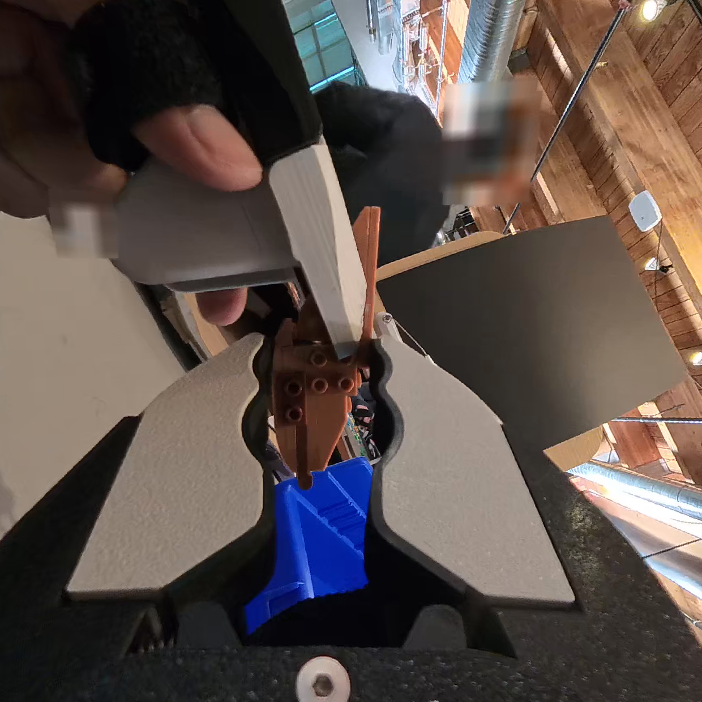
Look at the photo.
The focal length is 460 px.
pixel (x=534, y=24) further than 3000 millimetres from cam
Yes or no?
yes

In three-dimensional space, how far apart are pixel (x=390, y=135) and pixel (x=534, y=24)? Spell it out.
four thousand five hundred sixty-four millimetres

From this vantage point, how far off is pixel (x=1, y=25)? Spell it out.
one hundred six millimetres

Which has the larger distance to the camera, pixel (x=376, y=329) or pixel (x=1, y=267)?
pixel (x=376, y=329)

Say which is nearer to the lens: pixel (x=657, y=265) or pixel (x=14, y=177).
pixel (x=14, y=177)

